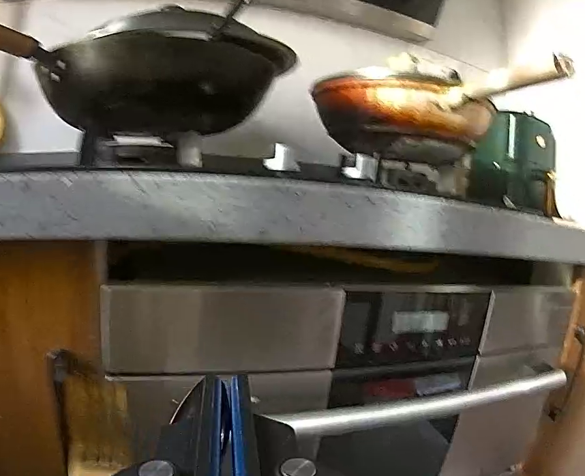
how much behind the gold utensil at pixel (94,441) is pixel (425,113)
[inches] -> Approx. 16.5 inches.
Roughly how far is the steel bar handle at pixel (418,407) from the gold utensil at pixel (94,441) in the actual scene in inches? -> Approx. 12.1 inches.
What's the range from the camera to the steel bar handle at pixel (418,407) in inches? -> Approx. 14.4 inches.
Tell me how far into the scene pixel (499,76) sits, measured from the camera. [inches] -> Approx. 18.1 inches.
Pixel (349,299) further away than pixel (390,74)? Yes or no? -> No.
